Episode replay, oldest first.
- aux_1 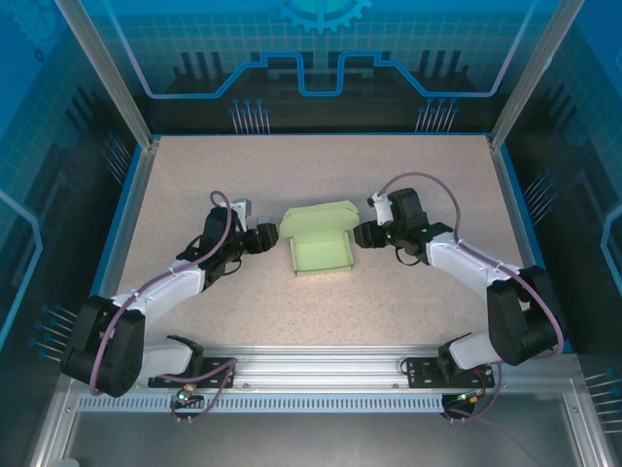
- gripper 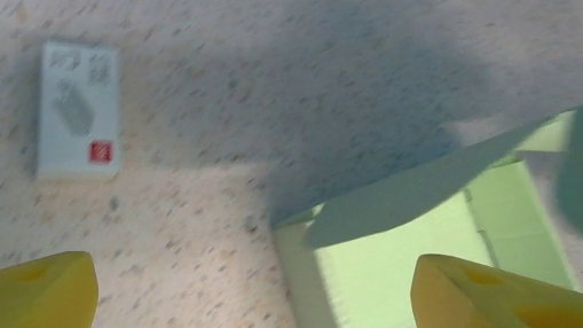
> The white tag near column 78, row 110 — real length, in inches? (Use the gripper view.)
2.2
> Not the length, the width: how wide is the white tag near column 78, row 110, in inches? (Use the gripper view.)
1.1
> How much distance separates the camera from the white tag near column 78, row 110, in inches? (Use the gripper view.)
7.0
